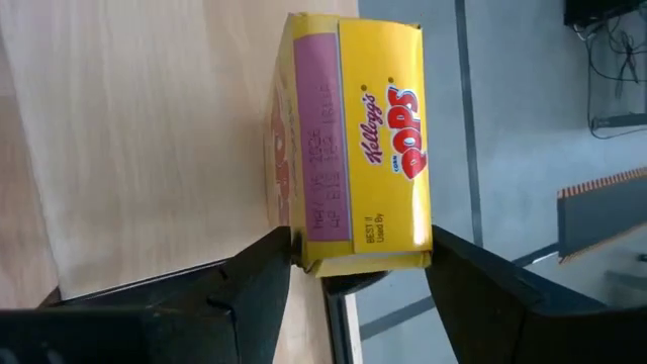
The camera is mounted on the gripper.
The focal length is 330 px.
Alignment to the yellow cereal box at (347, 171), two components please: lateral and vertical.
Answer: Left: 0.6 cm / up: 2.8 cm
